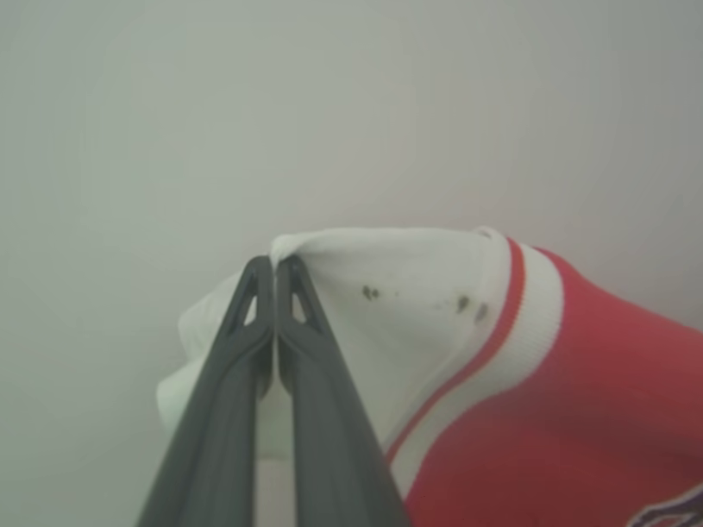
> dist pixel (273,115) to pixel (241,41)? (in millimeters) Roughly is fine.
That's roughly 31mm.
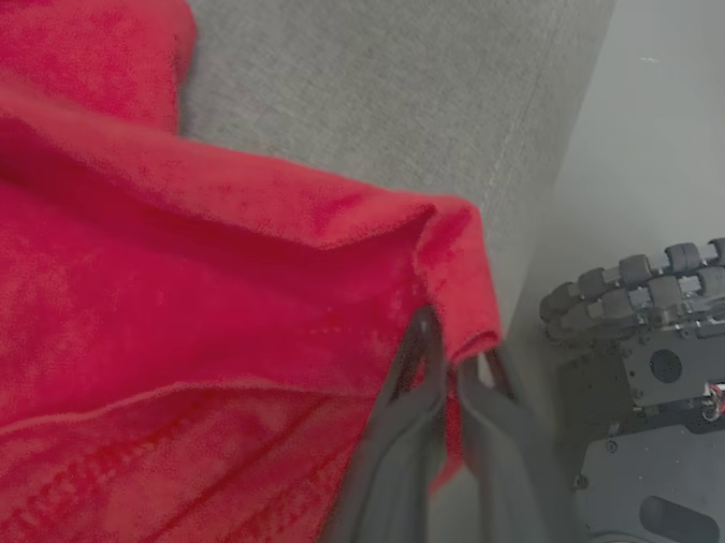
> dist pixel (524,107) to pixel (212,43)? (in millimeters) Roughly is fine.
That's roughly 109mm.
